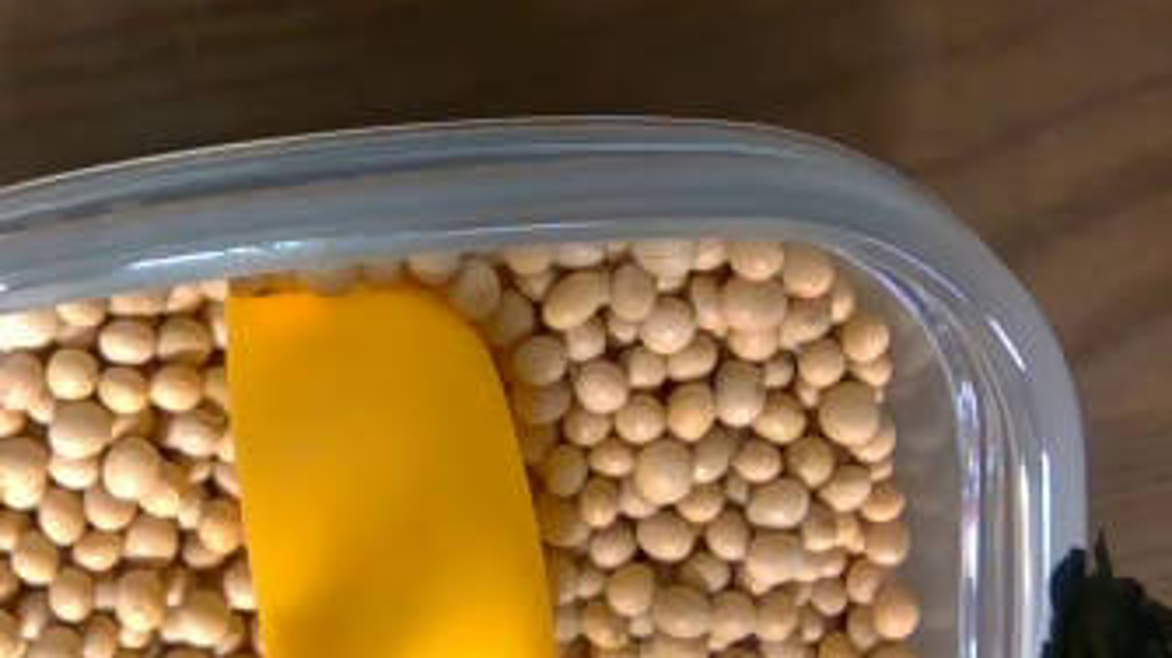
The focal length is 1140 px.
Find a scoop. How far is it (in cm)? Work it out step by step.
Pixel: (383, 470)
Edges: (260, 621), (545, 582)
Size in the image = √((545 − 260)² + (621 − 582)²) = 288 px
Physical size ≈ 3.4 cm
Depth = focal length × physical size ÷ size in the image = 1140 × 3.4 ÷ 288 = 13.5 cm
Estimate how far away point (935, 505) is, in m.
0.143
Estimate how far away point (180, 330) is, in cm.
13.4
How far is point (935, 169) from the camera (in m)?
0.187
